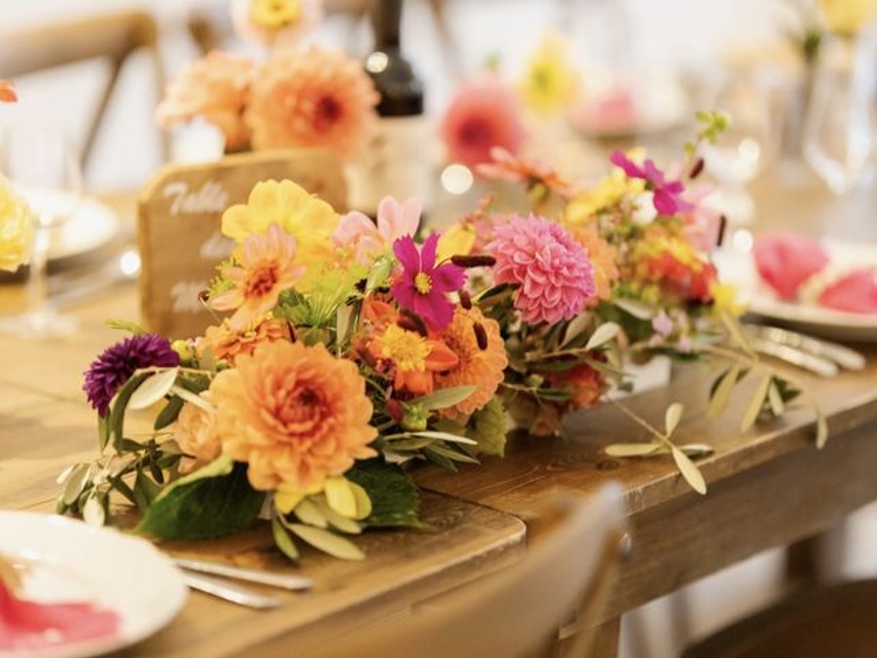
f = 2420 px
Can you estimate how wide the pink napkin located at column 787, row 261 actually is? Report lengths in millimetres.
91
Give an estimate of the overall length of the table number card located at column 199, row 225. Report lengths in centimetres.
25.1
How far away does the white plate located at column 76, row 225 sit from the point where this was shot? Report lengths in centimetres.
325.1
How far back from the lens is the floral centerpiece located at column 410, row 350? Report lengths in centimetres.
226.6
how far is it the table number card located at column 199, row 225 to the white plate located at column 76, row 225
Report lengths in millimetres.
629
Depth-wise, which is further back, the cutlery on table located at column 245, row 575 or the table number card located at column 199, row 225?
table number card
